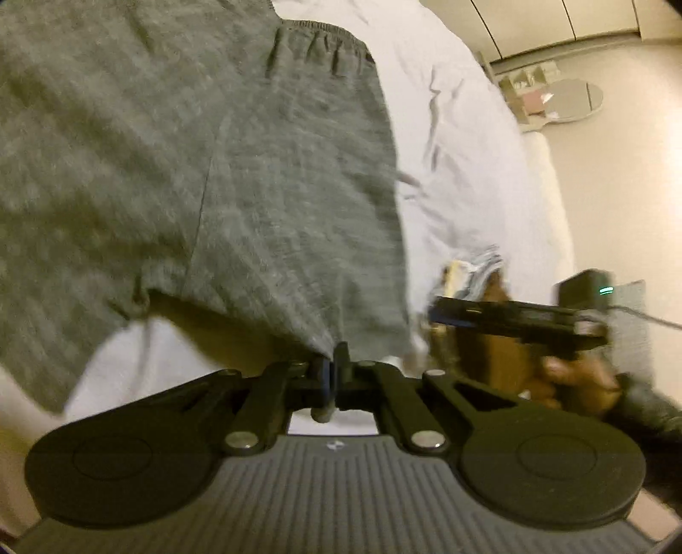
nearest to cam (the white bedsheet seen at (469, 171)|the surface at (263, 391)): surface at (263, 391)
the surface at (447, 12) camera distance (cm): 145
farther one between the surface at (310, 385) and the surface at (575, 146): surface at (575, 146)
